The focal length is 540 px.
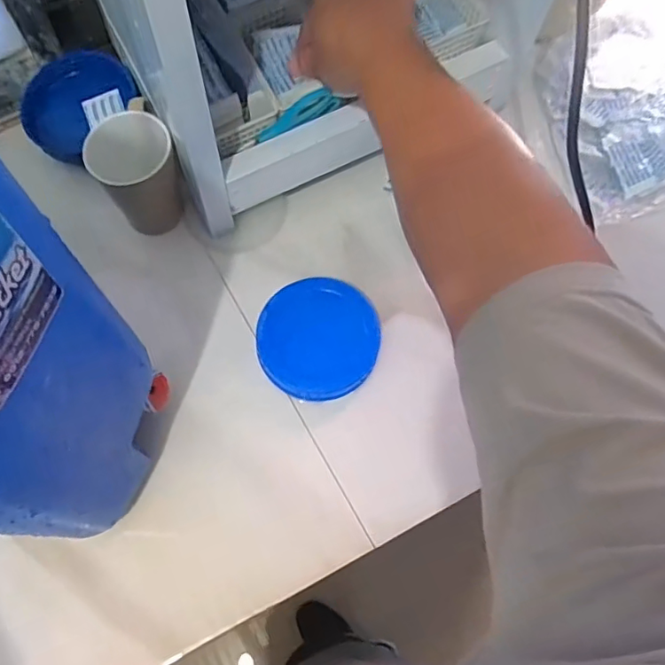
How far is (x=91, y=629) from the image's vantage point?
434mm

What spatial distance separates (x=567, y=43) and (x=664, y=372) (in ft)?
1.637

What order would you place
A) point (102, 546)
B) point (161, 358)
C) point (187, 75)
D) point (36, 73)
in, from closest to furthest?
point (187, 75), point (102, 546), point (161, 358), point (36, 73)

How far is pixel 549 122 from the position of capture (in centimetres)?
63.4

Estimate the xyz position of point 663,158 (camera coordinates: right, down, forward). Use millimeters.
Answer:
(328, -171, 603)

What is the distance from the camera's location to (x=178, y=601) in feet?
1.485

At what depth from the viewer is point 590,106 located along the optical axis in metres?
0.620

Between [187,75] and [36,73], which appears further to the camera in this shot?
[36,73]

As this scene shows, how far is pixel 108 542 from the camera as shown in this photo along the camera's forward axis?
46.0 cm

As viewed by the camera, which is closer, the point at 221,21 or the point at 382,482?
the point at 382,482

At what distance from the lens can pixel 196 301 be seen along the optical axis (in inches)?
21.64

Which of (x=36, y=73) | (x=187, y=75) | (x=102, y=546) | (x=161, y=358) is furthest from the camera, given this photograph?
(x=36, y=73)

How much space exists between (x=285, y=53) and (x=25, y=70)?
0.290 metres

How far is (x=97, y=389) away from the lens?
30.6 cm

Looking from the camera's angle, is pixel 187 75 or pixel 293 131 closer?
pixel 187 75

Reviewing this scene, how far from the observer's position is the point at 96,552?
1.495 ft

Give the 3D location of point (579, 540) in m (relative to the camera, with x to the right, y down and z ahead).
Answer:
(0.089, 0.077, 0.203)

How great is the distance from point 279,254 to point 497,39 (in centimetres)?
29.2

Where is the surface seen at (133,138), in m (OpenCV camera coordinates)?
(-0.189, -0.179, 0.506)

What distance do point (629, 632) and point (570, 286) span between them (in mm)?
155

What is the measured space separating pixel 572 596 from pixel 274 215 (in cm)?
47.4

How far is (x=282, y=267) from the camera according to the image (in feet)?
1.891
